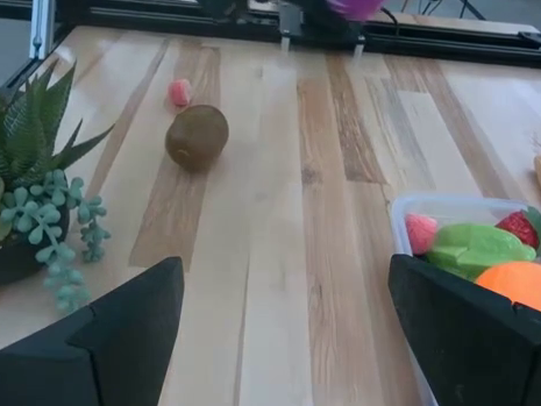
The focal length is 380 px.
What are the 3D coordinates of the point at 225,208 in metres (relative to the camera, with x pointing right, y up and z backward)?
(-0.039, -0.005, -0.323)

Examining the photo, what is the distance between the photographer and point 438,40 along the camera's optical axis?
59.4 cm

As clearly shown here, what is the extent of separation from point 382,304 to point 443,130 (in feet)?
0.85

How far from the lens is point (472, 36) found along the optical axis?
0.61 meters

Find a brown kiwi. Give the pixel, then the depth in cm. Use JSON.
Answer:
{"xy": [197, 135], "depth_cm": 32.6}

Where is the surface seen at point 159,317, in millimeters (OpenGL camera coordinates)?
(-25, -26, -84)

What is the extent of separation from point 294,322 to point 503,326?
20.2cm

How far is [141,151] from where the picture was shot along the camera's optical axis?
361 mm

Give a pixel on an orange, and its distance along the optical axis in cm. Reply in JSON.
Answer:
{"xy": [529, 291], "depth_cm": 20.3}

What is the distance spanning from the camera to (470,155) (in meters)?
0.42

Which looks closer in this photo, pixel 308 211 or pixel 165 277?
pixel 165 277

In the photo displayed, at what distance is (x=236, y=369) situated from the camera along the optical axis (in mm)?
231

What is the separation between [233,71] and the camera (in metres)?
0.49

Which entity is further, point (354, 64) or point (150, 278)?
point (354, 64)

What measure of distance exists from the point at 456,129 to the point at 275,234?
0.28m

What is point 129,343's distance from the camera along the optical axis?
0.227 ft

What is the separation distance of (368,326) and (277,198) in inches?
5.18

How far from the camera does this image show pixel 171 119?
1.323 feet

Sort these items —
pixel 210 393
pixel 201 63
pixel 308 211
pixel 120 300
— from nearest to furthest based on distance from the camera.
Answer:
pixel 120 300
pixel 210 393
pixel 308 211
pixel 201 63
